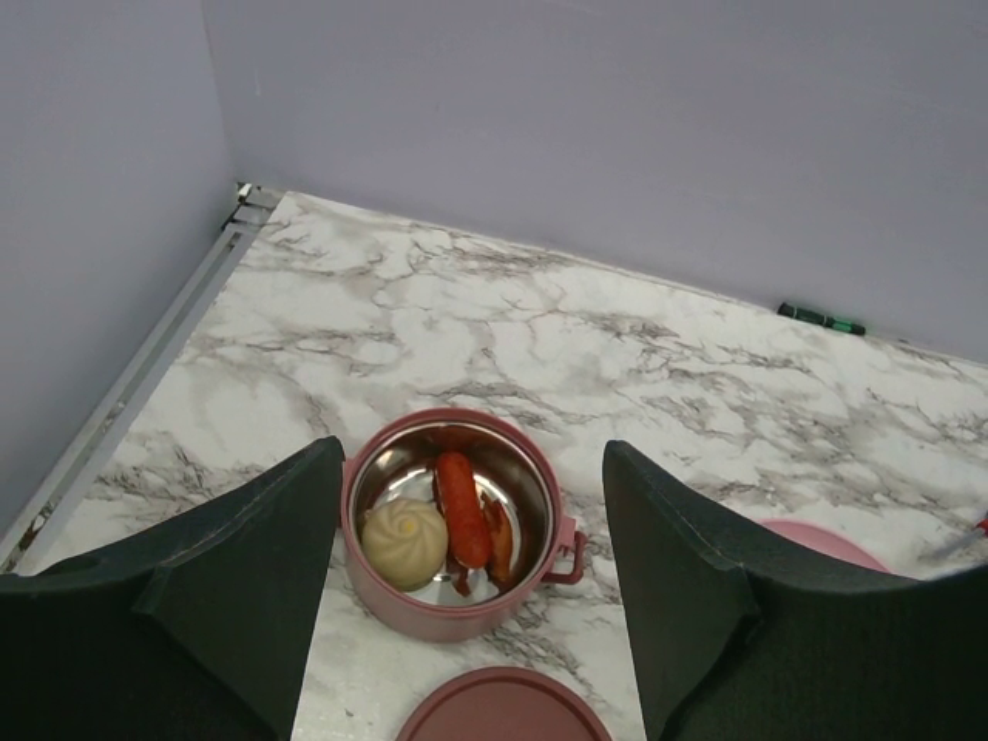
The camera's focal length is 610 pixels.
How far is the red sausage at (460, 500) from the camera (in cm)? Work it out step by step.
Real size ≈ 8.6 cm
Endpoints: (450, 453), (476, 567)
Apparent size = sqrt((476 - 450)^2 + (567 - 453)^2) = 117 px
Distance from the camera = focal length * real size / apparent size = 610 * 8.6 / 117 = 44.8 cm
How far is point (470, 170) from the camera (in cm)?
61.5
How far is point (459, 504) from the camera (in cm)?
42.7
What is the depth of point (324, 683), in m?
0.37
